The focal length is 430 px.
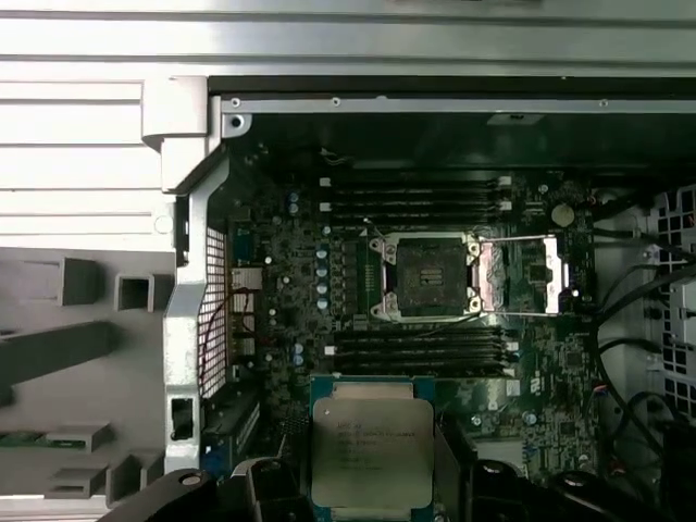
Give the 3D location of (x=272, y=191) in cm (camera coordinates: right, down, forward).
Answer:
(-6.1, -6.1, 36.1)

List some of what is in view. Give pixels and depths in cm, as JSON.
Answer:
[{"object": "cpu", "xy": [370, 452], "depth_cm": 15.0}, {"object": "motherboard socket", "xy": [434, 278], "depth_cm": 36.2}]

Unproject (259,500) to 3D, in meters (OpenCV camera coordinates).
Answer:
(-0.019, 0.051, 0.092)

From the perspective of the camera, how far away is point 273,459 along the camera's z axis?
4.45 inches

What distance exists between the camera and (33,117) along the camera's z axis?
0.379 metres

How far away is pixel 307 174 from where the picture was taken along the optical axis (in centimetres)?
36.2

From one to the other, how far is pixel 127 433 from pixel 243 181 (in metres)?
0.247

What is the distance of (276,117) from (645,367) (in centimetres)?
38.0

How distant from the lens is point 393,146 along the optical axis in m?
0.299

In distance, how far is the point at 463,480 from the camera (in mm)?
113

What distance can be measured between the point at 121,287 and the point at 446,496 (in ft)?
0.962

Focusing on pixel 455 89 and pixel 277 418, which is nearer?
pixel 455 89

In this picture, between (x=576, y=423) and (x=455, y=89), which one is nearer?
(x=455, y=89)

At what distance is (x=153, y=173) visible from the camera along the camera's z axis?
0.380 metres

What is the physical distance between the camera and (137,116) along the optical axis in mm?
382

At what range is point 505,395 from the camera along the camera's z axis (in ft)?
1.188

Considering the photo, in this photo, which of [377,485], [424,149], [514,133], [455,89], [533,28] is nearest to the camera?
[377,485]

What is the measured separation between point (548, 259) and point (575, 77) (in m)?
0.143
